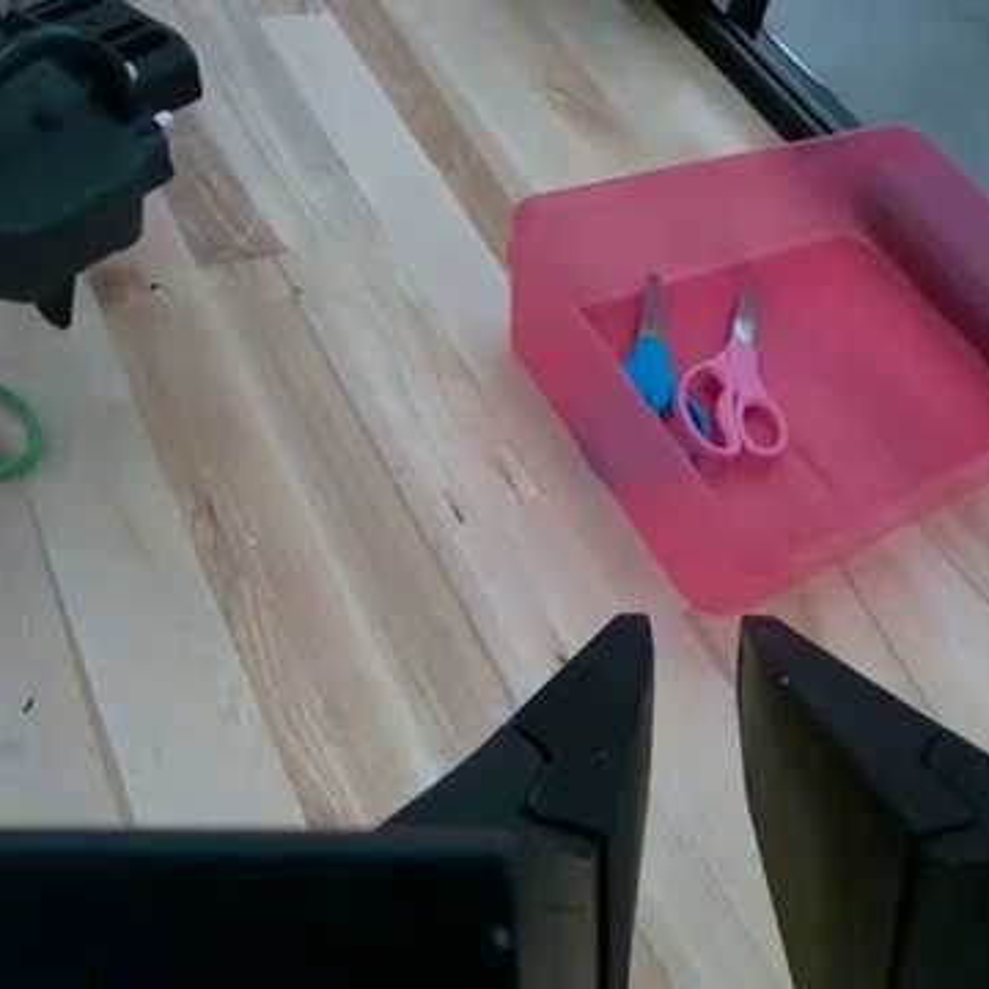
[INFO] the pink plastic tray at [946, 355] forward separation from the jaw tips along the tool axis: 38 cm
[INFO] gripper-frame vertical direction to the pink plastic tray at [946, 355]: down
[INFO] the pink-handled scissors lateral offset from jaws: right 5 cm
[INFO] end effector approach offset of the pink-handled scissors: 30 cm
